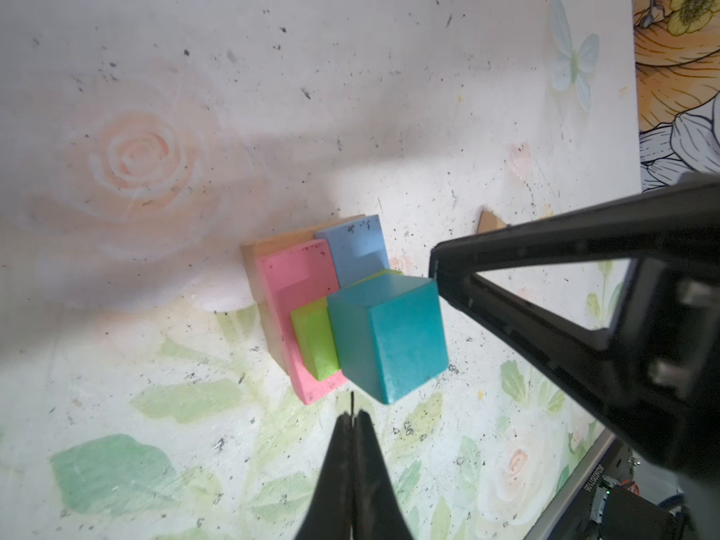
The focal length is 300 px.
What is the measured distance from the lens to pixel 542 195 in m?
0.296

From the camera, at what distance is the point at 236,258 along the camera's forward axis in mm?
151

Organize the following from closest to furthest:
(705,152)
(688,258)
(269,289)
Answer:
(688,258)
(269,289)
(705,152)

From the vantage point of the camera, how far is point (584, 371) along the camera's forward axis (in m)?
0.094

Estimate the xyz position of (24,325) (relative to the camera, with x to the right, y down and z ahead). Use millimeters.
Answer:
(-127, 20, 113)

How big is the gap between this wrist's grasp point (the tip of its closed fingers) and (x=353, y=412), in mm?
106

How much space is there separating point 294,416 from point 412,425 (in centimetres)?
9.4

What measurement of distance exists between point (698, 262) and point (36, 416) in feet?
0.698

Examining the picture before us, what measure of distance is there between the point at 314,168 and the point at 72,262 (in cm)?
11.5

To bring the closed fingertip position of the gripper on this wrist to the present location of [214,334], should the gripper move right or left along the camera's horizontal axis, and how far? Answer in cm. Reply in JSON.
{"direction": "left", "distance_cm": 6.9}

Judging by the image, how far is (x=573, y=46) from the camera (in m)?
0.311

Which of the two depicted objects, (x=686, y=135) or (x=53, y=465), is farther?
(x=686, y=135)

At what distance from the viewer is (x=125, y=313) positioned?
0.129m

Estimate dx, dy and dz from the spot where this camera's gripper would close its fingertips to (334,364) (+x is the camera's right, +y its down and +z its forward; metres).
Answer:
(-0.008, -0.014, 0.022)

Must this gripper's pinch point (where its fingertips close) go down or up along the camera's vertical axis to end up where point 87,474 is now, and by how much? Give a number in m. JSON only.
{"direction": "down", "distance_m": 0.032}

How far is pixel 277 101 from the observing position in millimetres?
157

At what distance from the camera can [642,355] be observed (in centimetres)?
8.4

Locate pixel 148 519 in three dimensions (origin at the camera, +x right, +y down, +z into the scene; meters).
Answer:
(-0.096, 0.106, 0.139)

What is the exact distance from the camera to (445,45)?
0.711 feet

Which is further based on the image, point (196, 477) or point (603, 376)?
point (196, 477)

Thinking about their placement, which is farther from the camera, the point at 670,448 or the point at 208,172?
the point at 208,172

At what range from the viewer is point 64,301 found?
0.389ft

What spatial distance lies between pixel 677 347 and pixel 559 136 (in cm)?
29.4

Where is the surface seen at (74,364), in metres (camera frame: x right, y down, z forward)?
(-0.115, 0.036, 0.121)

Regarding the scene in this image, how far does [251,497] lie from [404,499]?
11.5cm

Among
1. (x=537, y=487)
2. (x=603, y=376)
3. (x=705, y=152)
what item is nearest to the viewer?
(x=603, y=376)

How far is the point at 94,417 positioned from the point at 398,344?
0.431ft
